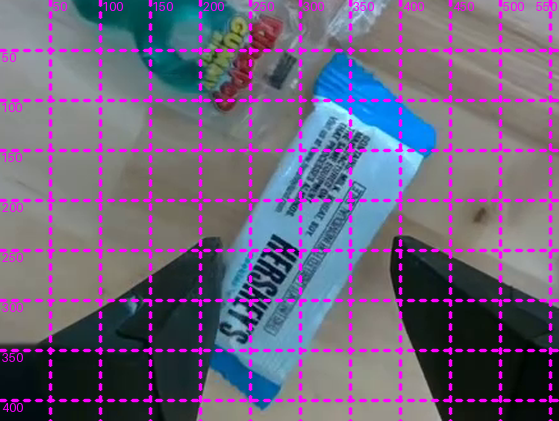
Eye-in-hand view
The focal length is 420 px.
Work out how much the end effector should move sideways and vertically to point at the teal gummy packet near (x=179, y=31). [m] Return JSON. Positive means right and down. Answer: {"right_m": -0.035, "down_m": -0.056}
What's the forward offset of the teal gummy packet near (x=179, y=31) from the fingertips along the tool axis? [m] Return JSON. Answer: {"estimate_m": 0.012}
